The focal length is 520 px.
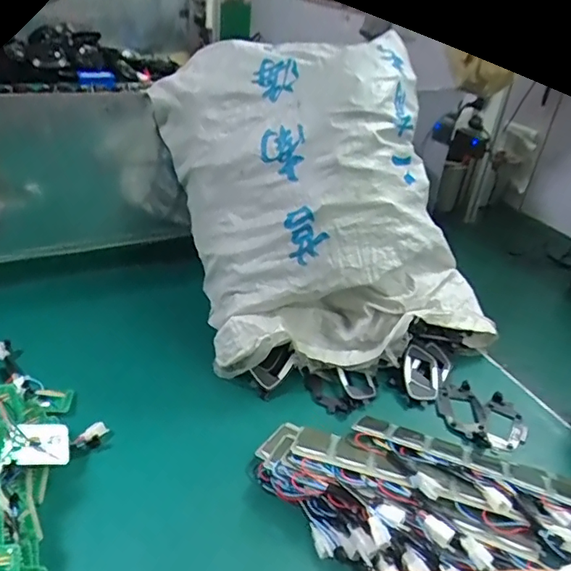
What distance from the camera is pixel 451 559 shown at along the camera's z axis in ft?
1.823

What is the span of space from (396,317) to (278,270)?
8.30 inches

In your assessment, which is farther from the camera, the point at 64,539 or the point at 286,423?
the point at 286,423

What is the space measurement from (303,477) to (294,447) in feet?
0.127

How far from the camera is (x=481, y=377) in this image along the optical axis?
86.3cm

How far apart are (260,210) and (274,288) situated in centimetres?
11.9

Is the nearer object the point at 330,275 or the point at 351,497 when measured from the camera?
the point at 351,497

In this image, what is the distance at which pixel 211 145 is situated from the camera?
82.2 centimetres

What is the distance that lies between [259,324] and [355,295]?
16.3cm

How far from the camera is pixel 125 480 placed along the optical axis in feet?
2.173

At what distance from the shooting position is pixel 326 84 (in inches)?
30.41

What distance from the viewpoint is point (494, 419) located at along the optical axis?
2.610 ft

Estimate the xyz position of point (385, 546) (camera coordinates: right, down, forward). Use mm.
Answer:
(105, 274, 547)

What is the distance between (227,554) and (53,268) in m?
0.669

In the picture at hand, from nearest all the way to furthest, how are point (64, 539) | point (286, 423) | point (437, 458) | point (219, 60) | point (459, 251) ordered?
1. point (64, 539)
2. point (437, 458)
3. point (286, 423)
4. point (219, 60)
5. point (459, 251)

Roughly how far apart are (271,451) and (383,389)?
22.5cm

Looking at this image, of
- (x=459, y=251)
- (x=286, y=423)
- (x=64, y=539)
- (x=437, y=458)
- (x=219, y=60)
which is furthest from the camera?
(x=459, y=251)

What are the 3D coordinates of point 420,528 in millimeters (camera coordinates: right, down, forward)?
(147, 264, 566)

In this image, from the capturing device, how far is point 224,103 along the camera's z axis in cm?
81.4

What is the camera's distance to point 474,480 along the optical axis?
62.2 centimetres

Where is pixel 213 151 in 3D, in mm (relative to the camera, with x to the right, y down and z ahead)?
(-113, -211, 819)

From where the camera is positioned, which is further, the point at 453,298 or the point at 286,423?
the point at 453,298

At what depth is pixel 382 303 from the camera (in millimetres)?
819
